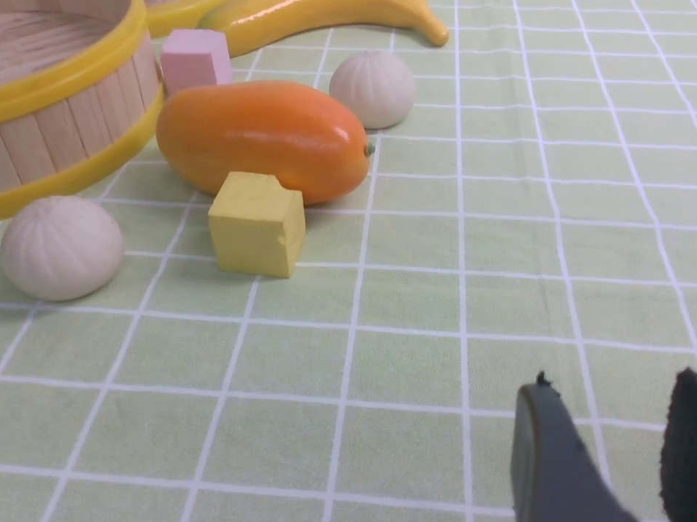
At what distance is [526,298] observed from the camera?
304mm

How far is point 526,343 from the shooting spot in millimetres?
284

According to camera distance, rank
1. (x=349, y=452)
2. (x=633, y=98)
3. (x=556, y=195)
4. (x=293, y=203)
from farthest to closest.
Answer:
(x=633, y=98)
(x=556, y=195)
(x=293, y=203)
(x=349, y=452)

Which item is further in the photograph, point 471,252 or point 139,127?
point 139,127

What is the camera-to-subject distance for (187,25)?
517 millimetres

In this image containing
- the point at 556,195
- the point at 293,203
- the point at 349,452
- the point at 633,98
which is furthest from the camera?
the point at 633,98

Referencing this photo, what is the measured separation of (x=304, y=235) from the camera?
0.338 metres

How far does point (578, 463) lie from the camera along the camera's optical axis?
3.50 inches

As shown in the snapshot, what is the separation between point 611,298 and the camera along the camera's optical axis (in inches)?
11.92

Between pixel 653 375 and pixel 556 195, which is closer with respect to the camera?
pixel 653 375

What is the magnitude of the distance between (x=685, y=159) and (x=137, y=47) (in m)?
0.321

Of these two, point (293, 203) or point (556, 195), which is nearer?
point (293, 203)

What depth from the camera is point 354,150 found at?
33.0cm

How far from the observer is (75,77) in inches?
13.83

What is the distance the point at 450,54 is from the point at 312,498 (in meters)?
0.351

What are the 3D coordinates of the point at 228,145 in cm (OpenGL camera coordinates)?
(-6.0, 5.8, -33.3)

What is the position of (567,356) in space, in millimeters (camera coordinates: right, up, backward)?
(92, -40, -279)

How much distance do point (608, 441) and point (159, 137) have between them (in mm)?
266

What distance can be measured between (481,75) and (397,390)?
26.9 cm

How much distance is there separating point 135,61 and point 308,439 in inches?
9.98

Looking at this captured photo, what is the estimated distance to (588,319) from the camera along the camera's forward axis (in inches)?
11.55

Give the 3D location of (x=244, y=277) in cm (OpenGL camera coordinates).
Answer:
(-5.0, -0.8, -32.0)

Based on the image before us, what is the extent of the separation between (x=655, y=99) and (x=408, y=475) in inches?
12.26
